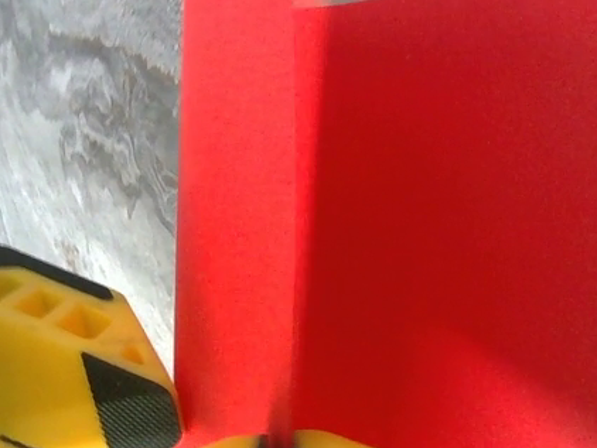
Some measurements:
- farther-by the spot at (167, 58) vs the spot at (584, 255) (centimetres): 11
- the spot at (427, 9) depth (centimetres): 12
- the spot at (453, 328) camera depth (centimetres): 11
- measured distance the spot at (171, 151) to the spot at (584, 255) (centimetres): 15
